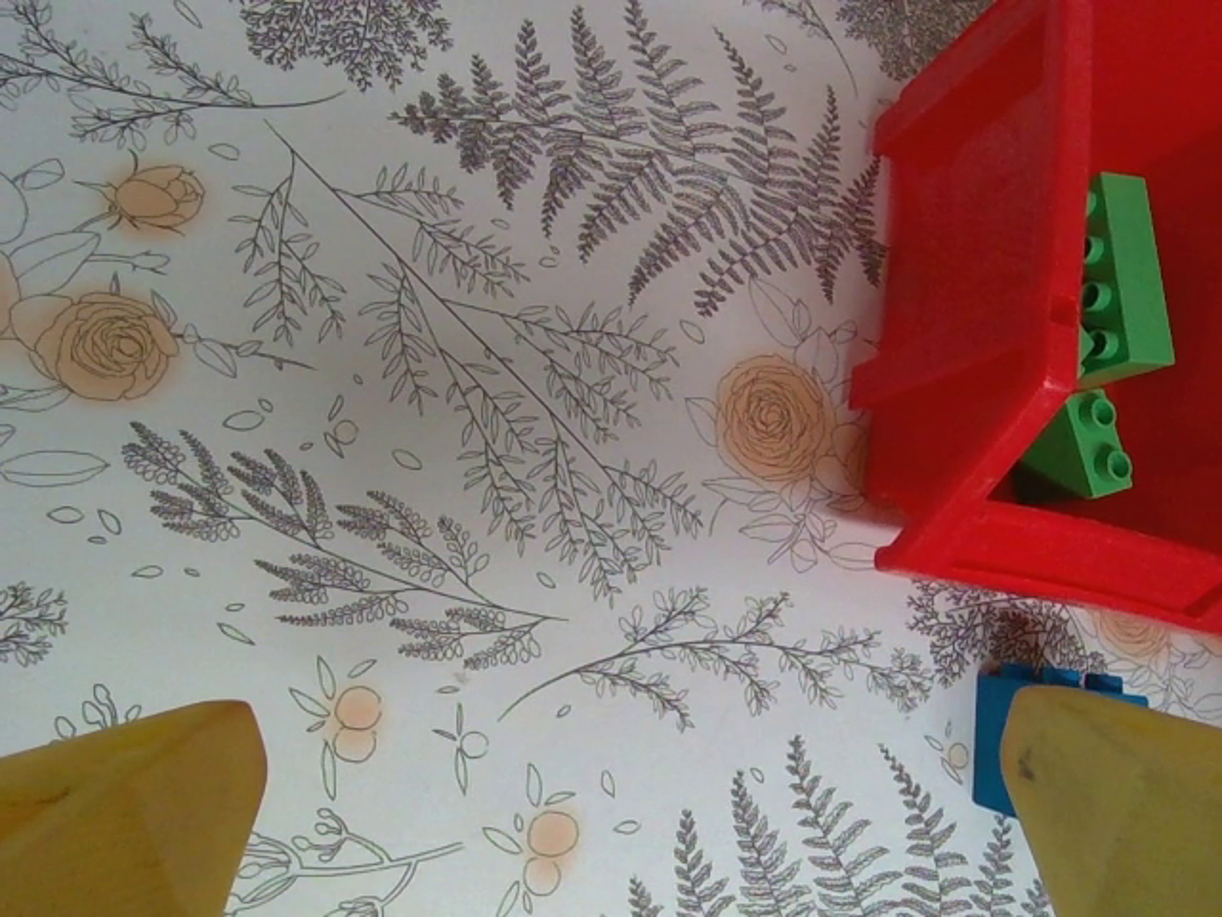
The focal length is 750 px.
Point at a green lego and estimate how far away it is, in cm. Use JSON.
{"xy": [1127, 325], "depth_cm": 22.9}
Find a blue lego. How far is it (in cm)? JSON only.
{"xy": [995, 686], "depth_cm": 22.5}
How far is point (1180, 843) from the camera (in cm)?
6.5
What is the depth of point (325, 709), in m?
0.18
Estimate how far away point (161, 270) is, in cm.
18.1
